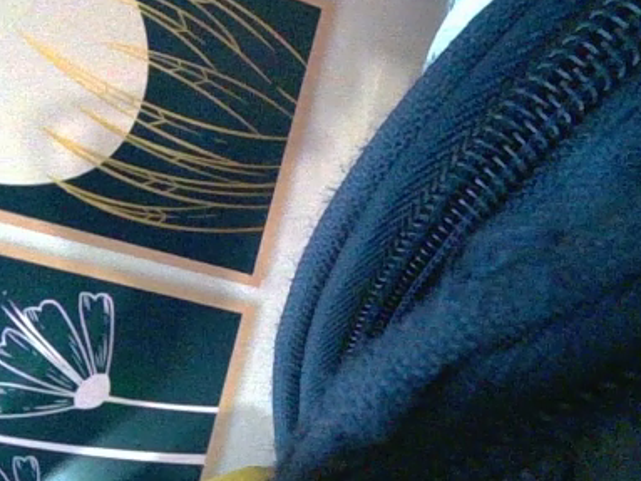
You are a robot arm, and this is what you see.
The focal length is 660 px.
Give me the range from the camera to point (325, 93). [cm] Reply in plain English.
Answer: From the viewpoint of this photo, point (325, 93) is 74.6 centimetres away.
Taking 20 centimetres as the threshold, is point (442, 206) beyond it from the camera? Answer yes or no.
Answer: No
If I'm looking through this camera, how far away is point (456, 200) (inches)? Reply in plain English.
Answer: Point (456, 200) sits 3.2 inches from the camera.
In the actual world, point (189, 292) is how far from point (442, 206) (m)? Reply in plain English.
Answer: A string stretched from point (189, 292) to point (442, 206) would measure 0.634 metres.
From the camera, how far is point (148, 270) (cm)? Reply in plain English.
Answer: The depth of point (148, 270) is 67.8 centimetres.
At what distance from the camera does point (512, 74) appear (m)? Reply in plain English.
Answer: The estimated depth of point (512, 74) from the camera is 0.079 metres.
